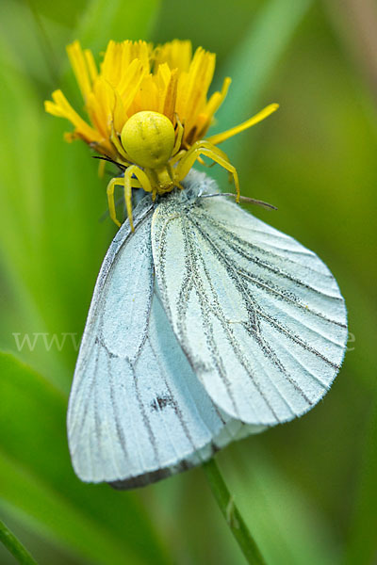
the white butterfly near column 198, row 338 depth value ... 0.07 m
